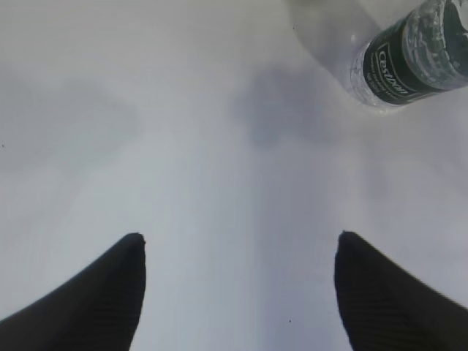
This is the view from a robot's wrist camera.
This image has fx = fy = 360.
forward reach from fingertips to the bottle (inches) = 5
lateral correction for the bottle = right
